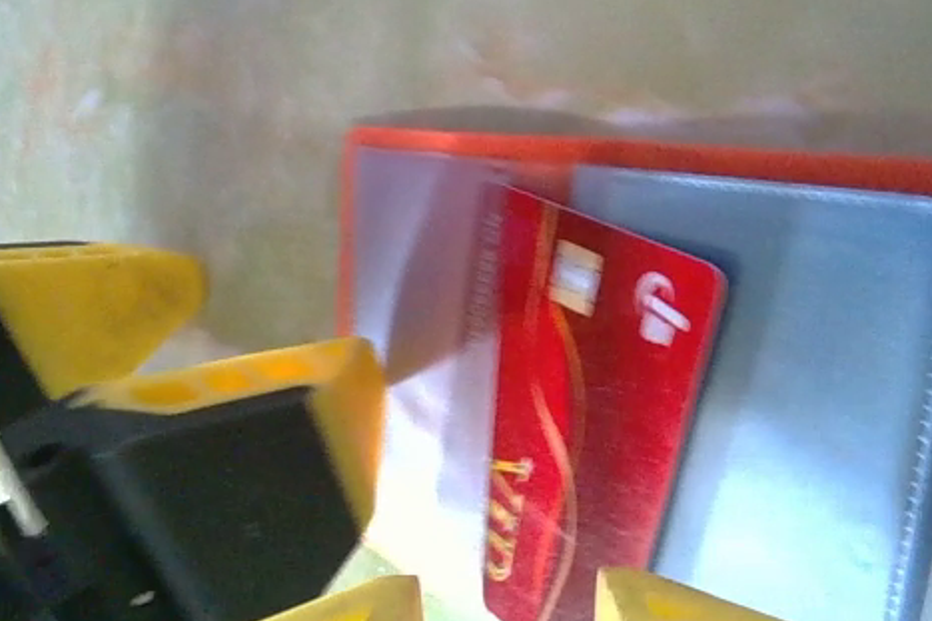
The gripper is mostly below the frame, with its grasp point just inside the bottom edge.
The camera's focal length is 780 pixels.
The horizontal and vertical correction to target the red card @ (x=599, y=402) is 1.6 centimeters to the right and 0.1 centimeters up.
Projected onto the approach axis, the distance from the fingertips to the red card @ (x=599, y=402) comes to 4.6 centimeters.
